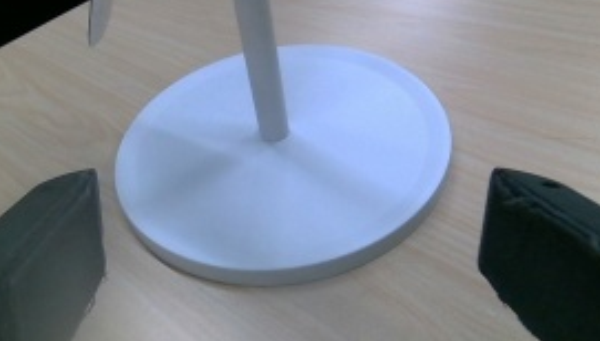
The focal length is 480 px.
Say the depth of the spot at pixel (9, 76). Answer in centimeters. 42.3 centimeters from the camera.
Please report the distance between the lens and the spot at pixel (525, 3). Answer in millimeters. Somewhere near 410 millimeters.
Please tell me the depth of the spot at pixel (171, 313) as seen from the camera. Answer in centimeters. That's 23.1 centimeters.
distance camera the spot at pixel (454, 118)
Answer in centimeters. Looks like 31.5 centimeters.
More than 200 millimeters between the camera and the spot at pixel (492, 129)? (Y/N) Y
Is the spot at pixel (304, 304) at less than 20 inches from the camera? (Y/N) Y
